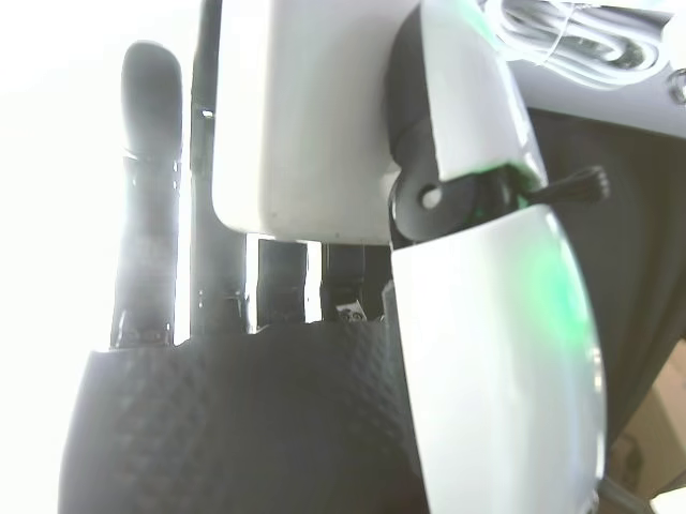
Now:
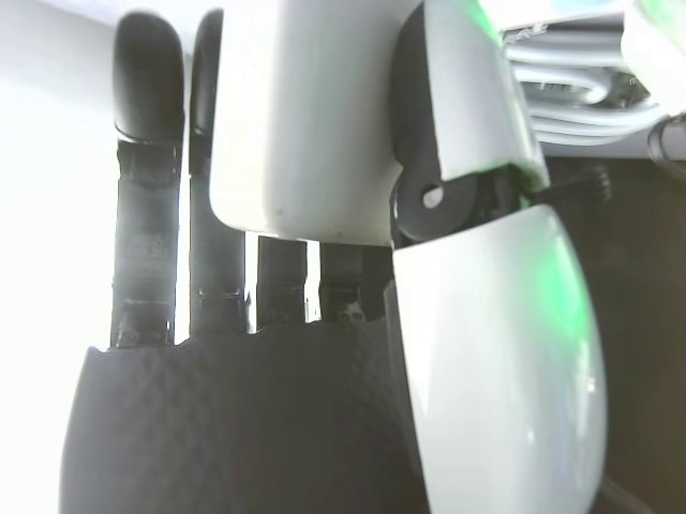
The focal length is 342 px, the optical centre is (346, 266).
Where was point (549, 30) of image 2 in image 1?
[604, 7]
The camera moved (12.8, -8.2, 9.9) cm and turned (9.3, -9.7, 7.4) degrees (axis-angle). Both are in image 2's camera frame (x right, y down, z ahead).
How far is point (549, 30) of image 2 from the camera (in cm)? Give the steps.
Same point in image 1: (604, 7)
Lens distortion: too large to triangulate
Estimated depth ≈ 15.1 cm
